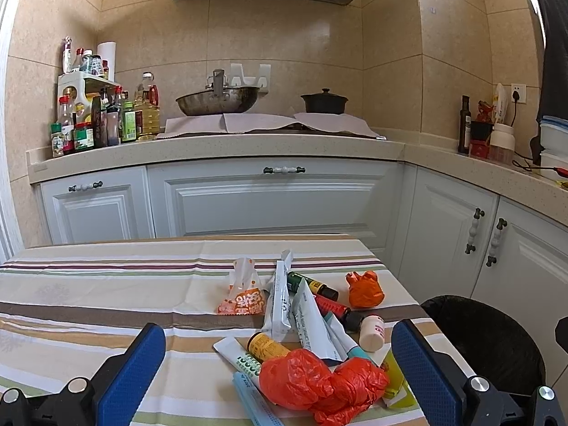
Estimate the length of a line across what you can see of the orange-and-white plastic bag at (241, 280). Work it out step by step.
Actual size ≈ 6.6 cm
Opposite edges: (241, 258), (241, 314)
Apparent size = 314 − 258 = 56 px
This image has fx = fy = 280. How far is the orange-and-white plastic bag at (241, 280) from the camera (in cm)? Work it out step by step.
Depth = focal length × actual size / apparent size = 280 × 6.6 / 56 = 33.0 cm
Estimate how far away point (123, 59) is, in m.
0.950
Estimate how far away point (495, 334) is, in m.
0.393
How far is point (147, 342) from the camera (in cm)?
9.4
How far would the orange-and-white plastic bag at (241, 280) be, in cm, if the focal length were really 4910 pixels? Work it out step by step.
Depth = focal length × actual size / apparent size = 4910 × 6.6 / 56 = 578.7 cm
